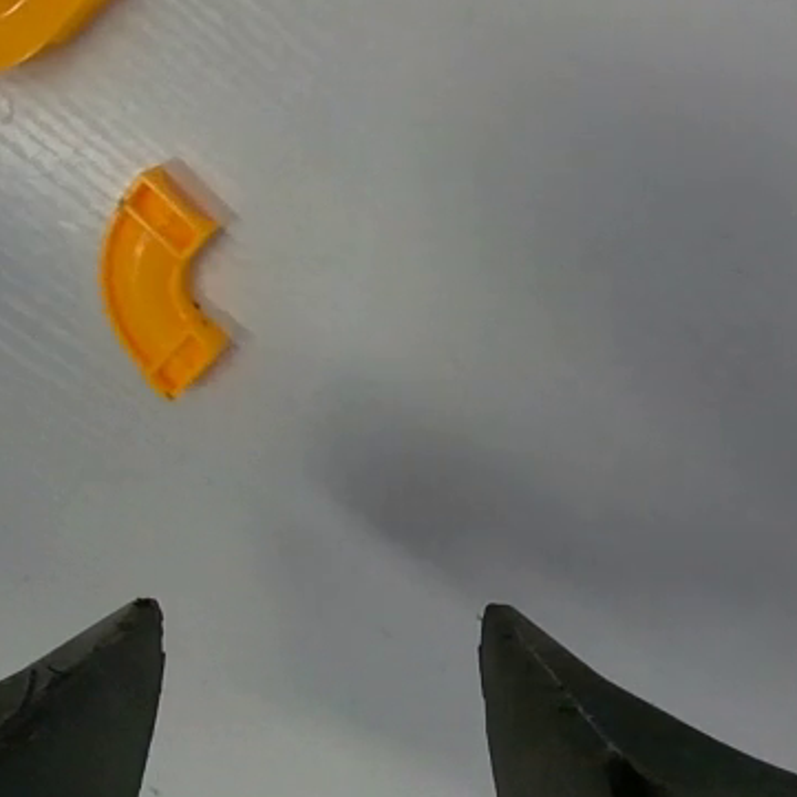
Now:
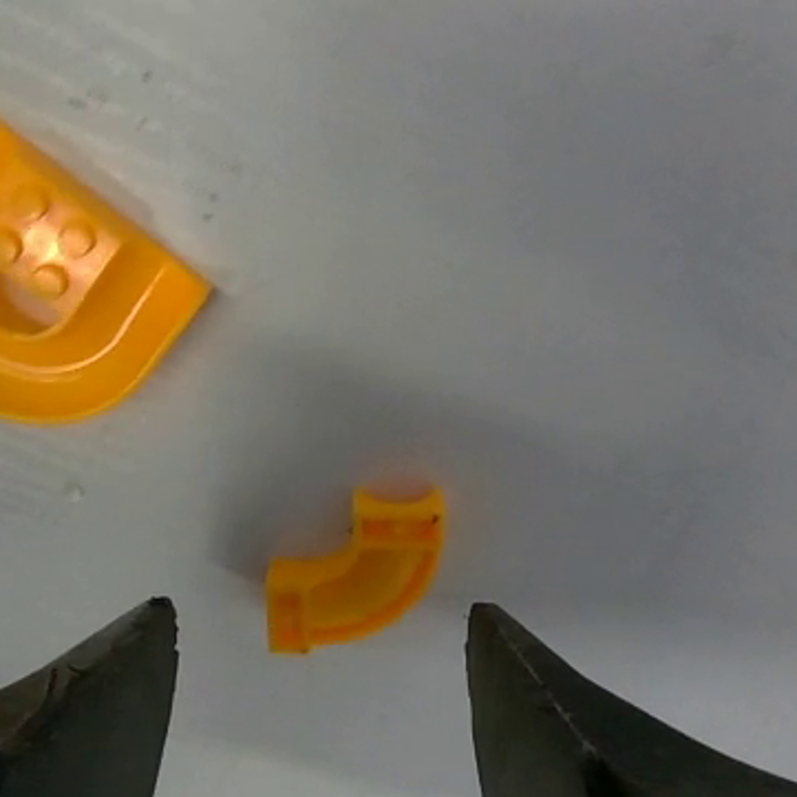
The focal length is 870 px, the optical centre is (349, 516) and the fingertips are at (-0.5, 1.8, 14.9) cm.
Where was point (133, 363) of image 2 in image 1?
[46, 22]
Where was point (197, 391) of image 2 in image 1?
[106, 80]
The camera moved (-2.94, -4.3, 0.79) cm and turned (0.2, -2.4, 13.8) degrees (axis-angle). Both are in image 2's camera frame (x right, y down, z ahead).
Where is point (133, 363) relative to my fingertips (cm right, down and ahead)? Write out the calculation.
Same point in image 1: (46, 22)
Lens distortion: small
Without the rotation = (46, 22) rotated by (-0.2, 2.4, -13.8) degrees = (-20, 114)
Shift in y = 114 − 363 = -249 px
Pixels from centre = 114 − 516 = -402 px
Depth = (focal length × move down − pixels from centre × move ahead) ÷ shift = (870 × (-4.3) − (-402) × 0.79) ÷ (-249) = (-3741 − (-317.58)) ÷ (-249) = -3423.42 ÷ (-249) = 13.7 cm
Right of the camera = (x − centre x) × depth ÷ focal length = (133 − 349) × 13.7 ÷ 870 = -3.4 cm
Down from the camera = (y − centre y) × depth ÷ focal length = (363 − 516) × 13.7 ÷ 870 = -2.4 cm
From the fingertips = (right, down, depth) − fingertips = (-3.4, -2.4, 13.7) − (-0.5, 1.8, 14.9) = (-2.9, -4.2, -1.2) cm
Is that point where the fingertips would close? no
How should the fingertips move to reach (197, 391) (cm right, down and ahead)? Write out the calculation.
Same point in image 1: (106, 80)
Lens distortion: small
Without the rotation = (106, 80) rotated by (-0.2, 2.4, -13.8) degrees = (50, 155)
Shift in y = 155 − 391 = -236 px
Pixels from centre = 155 − 516 = -361 px
Depth = (focal length × move down − pixels from centre × move ahead) ÷ shift = (870 × (-4.3) − (-361) × 0.79) ÷ (-236) = (-3741 − (-285.19)) ÷ (-236) = -3455.81 ÷ (-236) = 14.6 cm
Right of the camera = (x − centre x) × depth ÷ focal length = (197 − 349) × 14.6 ÷ 870 = -2.6 cm
Down from the camera = (y − centre y) × depth ÷ focal length = (391 − 516) × 14.6 ÷ 870 = -2.1 cm
From the fingertips = (right, down, depth) − fingertips = (-2.6, -2.1, 14.6) − (-0.5, 1.8, 14.9) = (-2.1, -3.9, -0.3) cm
Is that point where the fingertips would close? no
